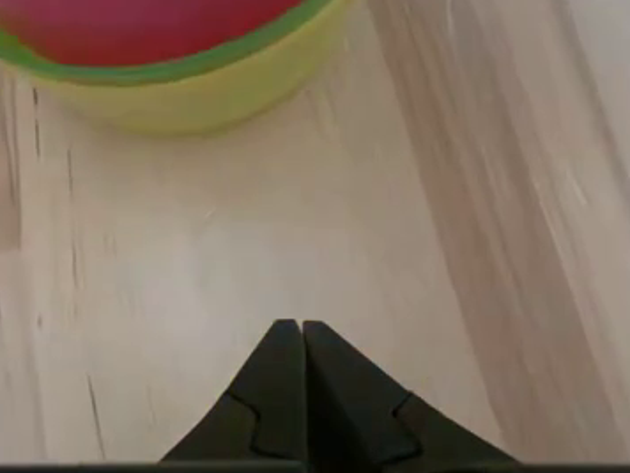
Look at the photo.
Measure how far the green bowl located at column 284, row 27 and the yellow bowl located at column 197, row 96 are from each other.
1.0 in
Measure how far pixel column 579, row 50 and pixel column 351, row 62 are from each other.
2.5 in
Measure how far pixel column 262, row 197 and pixel column 576, row 18 are from each other.
4.0 in
Measure how far pixel column 439, row 271 and pixel column 319, row 365 are from each other.
2.9 in
